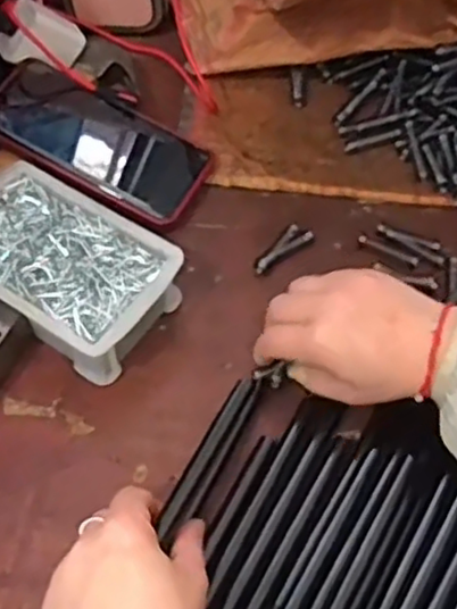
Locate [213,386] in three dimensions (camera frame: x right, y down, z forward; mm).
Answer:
(-10, 55, 495)

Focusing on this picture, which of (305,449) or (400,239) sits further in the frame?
(400,239)

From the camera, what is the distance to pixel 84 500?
0.453 m

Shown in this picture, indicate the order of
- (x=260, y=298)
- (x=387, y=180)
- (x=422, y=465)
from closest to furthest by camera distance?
(x=422, y=465), (x=260, y=298), (x=387, y=180)

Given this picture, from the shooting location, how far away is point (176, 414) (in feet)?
1.596

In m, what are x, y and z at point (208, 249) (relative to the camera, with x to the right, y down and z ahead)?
(-0.015, -0.040, 0.556)

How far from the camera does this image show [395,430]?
47.7cm

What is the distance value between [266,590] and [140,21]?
474 mm

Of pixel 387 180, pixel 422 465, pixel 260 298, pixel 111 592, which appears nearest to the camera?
pixel 111 592

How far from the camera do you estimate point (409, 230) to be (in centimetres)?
56.9

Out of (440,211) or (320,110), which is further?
(320,110)

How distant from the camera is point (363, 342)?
0.424m

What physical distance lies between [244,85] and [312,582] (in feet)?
1.337

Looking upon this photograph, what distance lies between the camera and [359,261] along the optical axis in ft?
1.801

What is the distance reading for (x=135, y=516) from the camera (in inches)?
15.11

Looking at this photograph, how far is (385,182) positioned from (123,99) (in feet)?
0.699

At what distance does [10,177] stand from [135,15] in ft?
0.672

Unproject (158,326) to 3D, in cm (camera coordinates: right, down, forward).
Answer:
(-4.9, 1.6, 52.4)

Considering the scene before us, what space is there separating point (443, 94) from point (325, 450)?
301 mm

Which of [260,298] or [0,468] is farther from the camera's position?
[260,298]

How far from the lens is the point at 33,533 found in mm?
443

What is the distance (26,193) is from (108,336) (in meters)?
0.126

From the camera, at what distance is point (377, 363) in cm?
42.6
